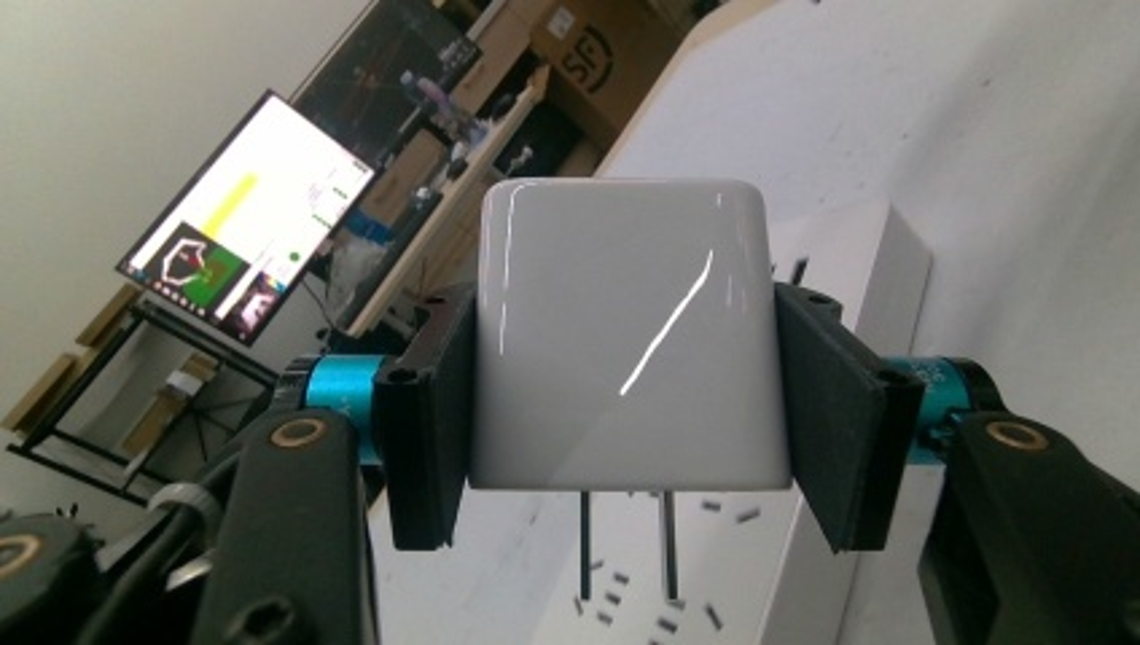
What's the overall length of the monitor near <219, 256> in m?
0.60 metres
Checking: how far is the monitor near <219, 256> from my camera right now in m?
1.52 metres
